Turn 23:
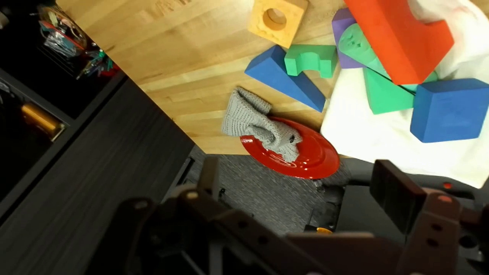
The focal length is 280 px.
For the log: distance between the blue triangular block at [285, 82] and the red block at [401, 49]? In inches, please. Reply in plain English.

Close to 8.8 inches.

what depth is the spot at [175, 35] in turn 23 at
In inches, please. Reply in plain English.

About 23.0 inches from the camera.

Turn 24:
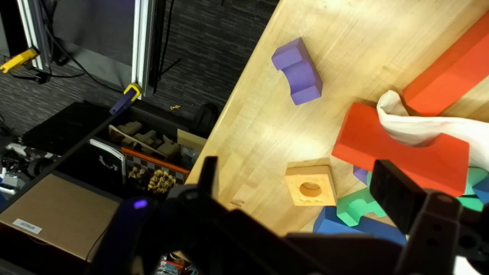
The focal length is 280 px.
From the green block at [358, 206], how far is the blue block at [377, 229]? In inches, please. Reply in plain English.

Looks like 2.7 inches.

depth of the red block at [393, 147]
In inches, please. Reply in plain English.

Somewhere near 14.0 inches.

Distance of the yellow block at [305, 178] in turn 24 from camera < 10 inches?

no

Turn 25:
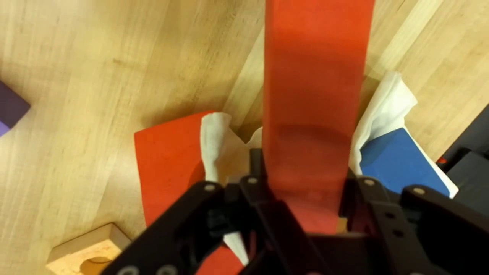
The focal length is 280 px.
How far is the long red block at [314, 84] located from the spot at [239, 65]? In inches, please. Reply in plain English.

6.1 inches or so.

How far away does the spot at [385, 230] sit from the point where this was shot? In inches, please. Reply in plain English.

Close to 3.5 inches.

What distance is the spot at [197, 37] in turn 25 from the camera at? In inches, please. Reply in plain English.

Looks like 9.3 inches.

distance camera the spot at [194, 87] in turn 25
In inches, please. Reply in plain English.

The depth is 10.2 inches.

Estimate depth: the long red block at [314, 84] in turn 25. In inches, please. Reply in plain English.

I'd estimate 4.4 inches.

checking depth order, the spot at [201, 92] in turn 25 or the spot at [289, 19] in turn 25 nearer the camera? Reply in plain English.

It's the spot at [289, 19] in turn 25.

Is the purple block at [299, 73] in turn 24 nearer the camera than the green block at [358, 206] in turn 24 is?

yes

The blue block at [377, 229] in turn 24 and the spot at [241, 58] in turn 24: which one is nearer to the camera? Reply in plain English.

Closer: the blue block at [377, 229] in turn 24

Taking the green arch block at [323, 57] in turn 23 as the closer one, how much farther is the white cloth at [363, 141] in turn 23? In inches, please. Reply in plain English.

Looks like 4.0 inches.

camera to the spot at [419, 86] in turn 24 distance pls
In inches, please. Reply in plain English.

It's about 13.5 inches away.

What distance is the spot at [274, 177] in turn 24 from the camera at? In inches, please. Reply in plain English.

The camera is 21.3 inches from the spot at [274, 177] in turn 24.

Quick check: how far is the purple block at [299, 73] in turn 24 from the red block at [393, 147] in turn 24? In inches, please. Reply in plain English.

I get 6.0 inches.

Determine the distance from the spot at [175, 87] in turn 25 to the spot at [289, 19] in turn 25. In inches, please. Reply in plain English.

Around 6.7 inches, point to point.

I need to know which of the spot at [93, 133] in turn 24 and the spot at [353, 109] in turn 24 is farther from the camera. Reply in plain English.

The spot at [93, 133] in turn 24, by depth.

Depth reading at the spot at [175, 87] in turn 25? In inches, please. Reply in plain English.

I'd estimate 10.0 inches.

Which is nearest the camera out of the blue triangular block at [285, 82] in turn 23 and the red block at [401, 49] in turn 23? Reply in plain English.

It looks like the red block is nearer.

